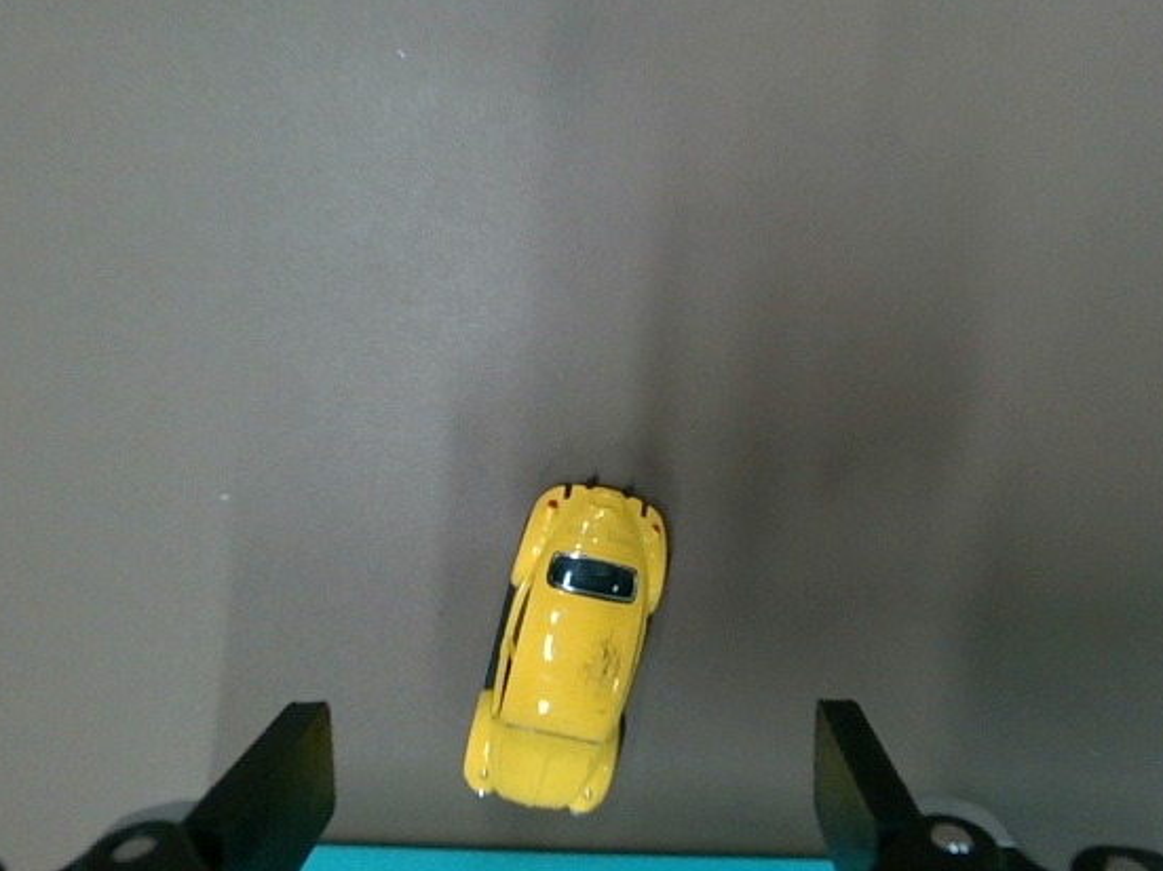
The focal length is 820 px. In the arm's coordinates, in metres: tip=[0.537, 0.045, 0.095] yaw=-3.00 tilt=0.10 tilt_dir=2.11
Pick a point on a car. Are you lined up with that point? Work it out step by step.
Car: pixel (589, 568)
Spot straight below the gripper: (581, 581)
Gap right in the picture ≈ 0.003 m
Gap up in the picture ≈ 0.004 m
Picture right, in the arm's axes = (cos(yaw), sin(yaw)) = (cos(-3.00), sin(-3.00)) = (-0.990, -0.141)
Picture up, in the arm's axes = (-sin(yaw), cos(yaw)) = (0.141, -0.990)
Move = gap right × picture right + gap up × picture up = 0.003 × (-0.990, -0.141) + 0.004 × (0.141, -0.990) = (-0.002, -0.004) m
New position = tip + move = (0.537, 0.045) + (-0.002, -0.004) = (0.535, 0.041) m
Distance to move = √((-0.002)² + (-0.004)²) = 0.004 m
Lined up (within 0.02 m)? 0.004 < 0.02, so yes
